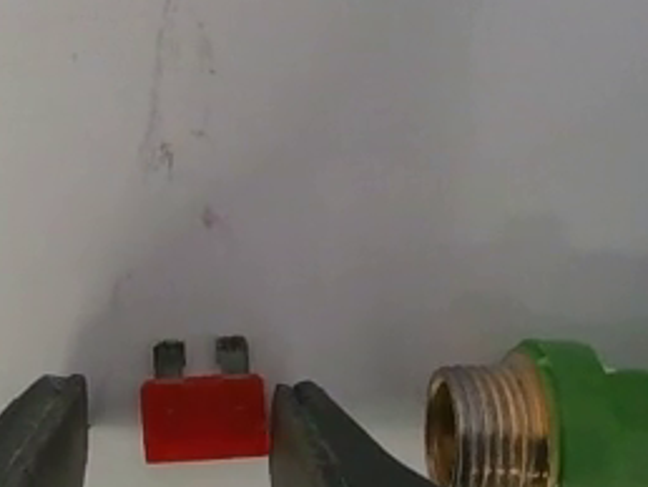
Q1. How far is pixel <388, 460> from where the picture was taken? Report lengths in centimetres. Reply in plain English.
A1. The estimated depth of pixel <388, 460> from the camera is 10.8 cm.

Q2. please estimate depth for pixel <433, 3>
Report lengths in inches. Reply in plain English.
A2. Measured from the camera, pixel <433, 3> is 5.6 in away.

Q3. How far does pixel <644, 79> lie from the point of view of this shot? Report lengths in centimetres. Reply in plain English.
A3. From the lens, pixel <644, 79> is about 15.0 cm away.

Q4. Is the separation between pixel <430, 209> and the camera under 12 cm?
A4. nope

